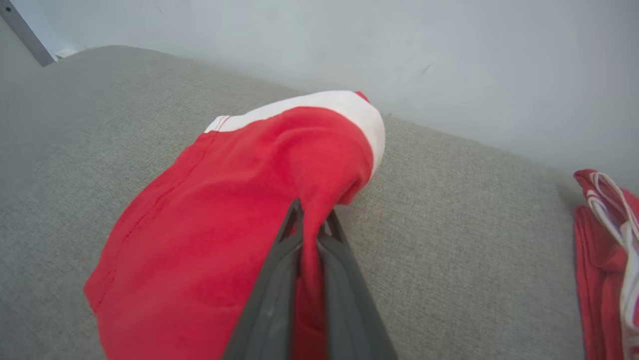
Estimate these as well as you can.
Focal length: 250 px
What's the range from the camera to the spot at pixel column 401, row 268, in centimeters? Around 15.0 cm
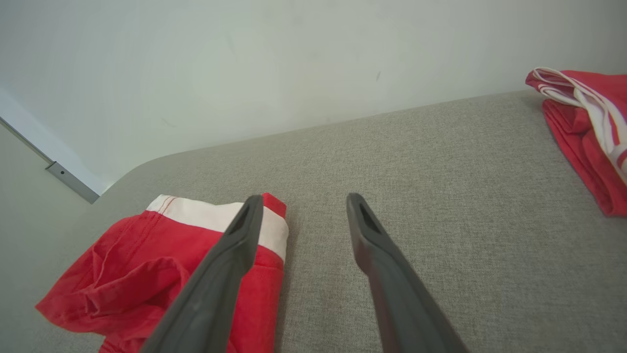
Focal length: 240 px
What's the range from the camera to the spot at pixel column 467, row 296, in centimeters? Around 12.8 cm
